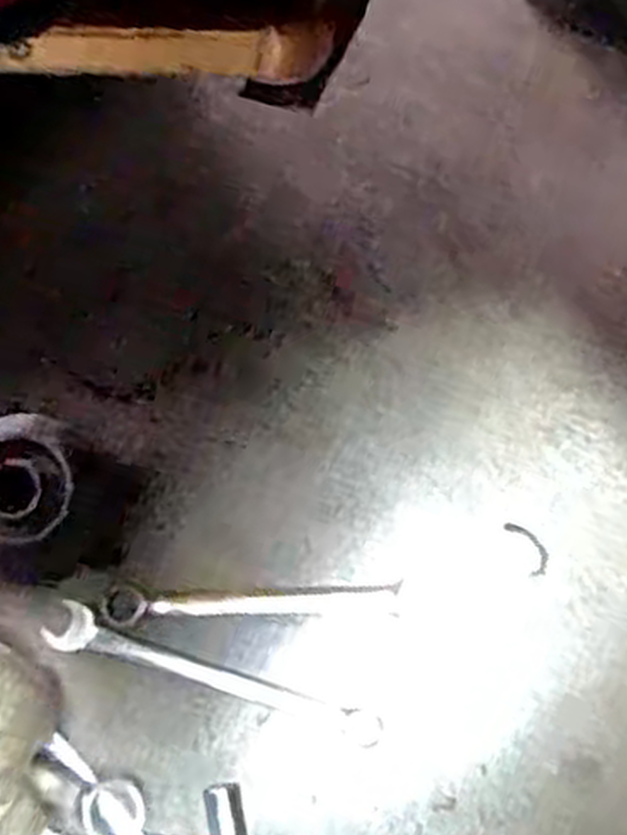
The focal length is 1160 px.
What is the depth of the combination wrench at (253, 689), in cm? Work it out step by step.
Opposite edges: (42, 626), (382, 733)
Actual size across the line of sight ~ 18.5 cm
Size in the image = sqrt((382 - 42)**2 + (733 - 626)**2) = 356 px
Distance = focal length * actual size / size in the image = 1160 * 18.5 / 356 = 60.3 cm
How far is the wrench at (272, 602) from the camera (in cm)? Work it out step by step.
Opposite edges: (99, 608), (399, 602)
Actual size across the line of sight ~ 15.6 cm
Size in the image = sqrt((399 - 99)**2 + (608 - 602)**2) = 300 px
Distance = focal length * actual size / size in the image = 1160 * 15.6 / 300 = 60.3 cm
